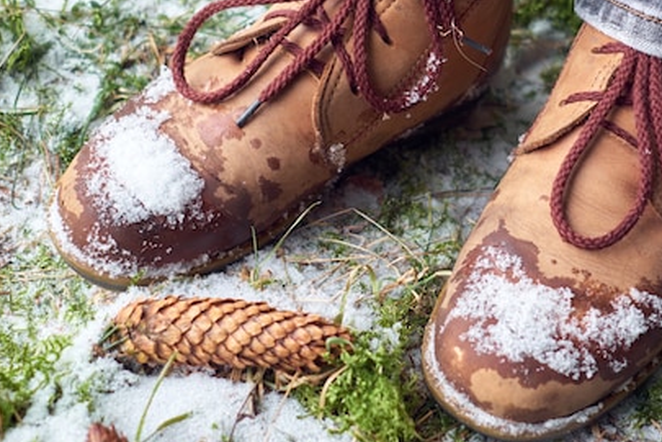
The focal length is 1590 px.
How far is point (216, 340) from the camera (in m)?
0.644
